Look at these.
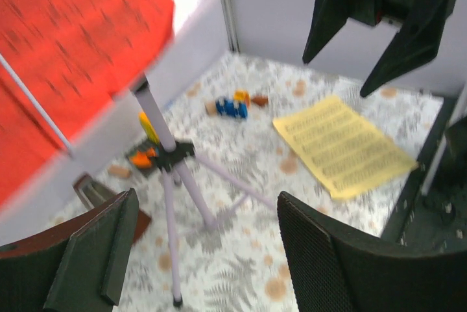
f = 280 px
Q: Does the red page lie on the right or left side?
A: Left
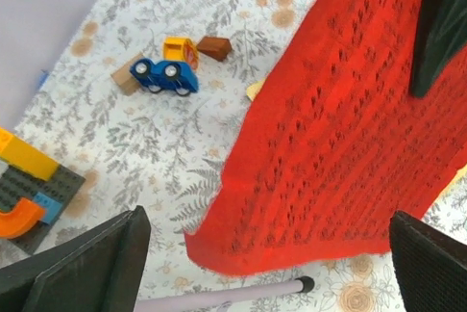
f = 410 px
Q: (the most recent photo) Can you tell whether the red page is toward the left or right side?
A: Right
